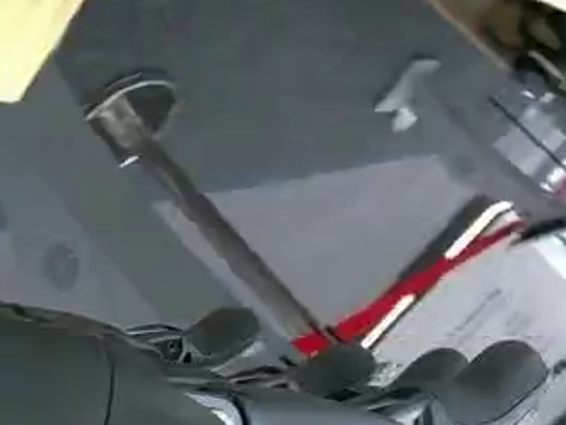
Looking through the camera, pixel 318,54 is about 274.4 centimeters away.
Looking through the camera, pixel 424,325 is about 669.6 centimeters away.
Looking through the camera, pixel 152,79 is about 214.6 centimeters away.
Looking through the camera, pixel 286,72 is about 270.2 centimeters away.
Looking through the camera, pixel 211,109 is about 254.7 centimeters away.
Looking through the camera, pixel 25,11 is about 57.3 centimeters away.
